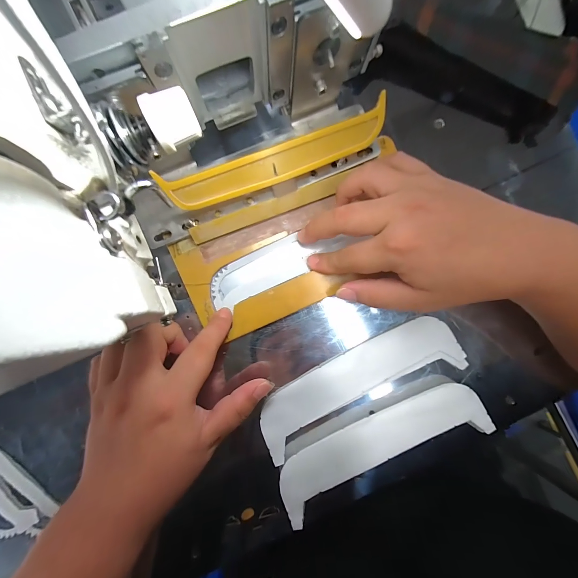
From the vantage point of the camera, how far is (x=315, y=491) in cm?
23.1

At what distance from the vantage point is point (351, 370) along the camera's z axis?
9.87 inches

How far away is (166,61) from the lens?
145mm

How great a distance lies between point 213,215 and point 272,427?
195 millimetres

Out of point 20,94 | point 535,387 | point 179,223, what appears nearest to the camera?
point 20,94

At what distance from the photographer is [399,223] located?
0.18 metres

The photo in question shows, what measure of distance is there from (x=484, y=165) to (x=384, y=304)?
191mm

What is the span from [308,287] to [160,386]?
5.51 inches

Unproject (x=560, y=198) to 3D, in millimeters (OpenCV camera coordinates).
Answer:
(280, -94, 277)

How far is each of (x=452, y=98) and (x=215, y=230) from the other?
265 millimetres

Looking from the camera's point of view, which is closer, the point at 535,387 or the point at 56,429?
the point at 56,429

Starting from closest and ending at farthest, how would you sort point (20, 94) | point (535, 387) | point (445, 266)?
point (20, 94) → point (445, 266) → point (535, 387)

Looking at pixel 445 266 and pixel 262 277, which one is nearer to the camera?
pixel 445 266

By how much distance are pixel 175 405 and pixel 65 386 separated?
149 mm

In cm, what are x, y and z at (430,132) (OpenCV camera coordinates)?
(15.3, -16.9, 29.2)

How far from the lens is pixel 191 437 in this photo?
187mm

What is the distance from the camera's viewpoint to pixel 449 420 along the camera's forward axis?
240mm

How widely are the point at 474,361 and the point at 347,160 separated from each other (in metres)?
0.22

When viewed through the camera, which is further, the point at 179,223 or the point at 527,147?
the point at 527,147

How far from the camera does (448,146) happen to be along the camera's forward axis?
285 mm

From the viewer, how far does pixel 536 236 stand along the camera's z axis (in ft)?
0.58

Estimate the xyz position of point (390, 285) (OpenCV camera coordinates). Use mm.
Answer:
(77, -3, 204)

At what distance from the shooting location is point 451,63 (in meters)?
0.24
